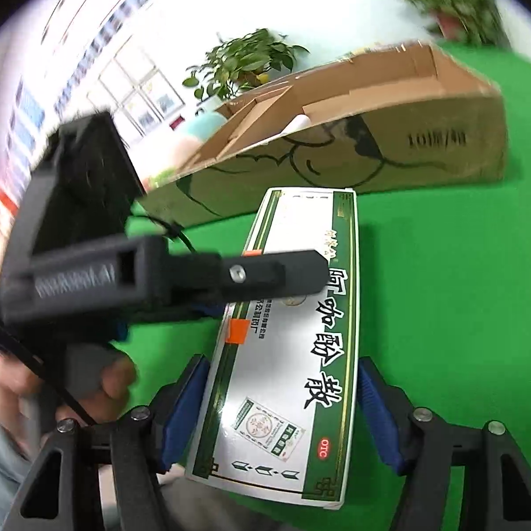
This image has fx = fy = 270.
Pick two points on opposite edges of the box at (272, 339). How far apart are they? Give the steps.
Physical span ≈ 6.1 cm
Edge pixels: (219, 332), (357, 351)
Span in the image = √((357 - 219)² + (351 - 332)²) = 139 px
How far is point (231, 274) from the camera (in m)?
0.096
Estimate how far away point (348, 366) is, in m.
0.104
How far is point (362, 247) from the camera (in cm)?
18.5
